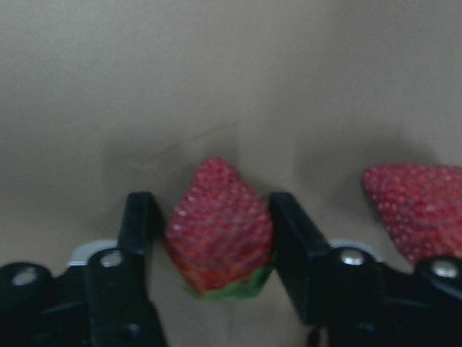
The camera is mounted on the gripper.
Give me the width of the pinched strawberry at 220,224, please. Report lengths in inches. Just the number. 1.1
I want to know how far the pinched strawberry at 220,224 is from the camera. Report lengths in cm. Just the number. 12.5
